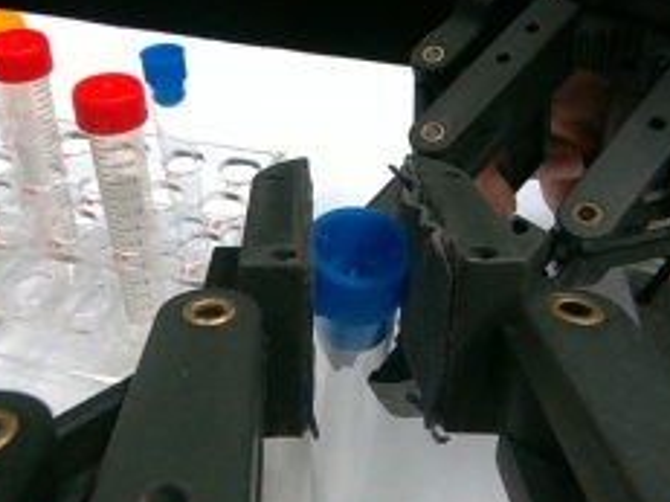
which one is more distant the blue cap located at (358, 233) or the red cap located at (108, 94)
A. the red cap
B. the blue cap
A
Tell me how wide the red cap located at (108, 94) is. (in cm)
2.0 cm
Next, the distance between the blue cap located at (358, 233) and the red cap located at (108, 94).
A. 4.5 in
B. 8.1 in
A
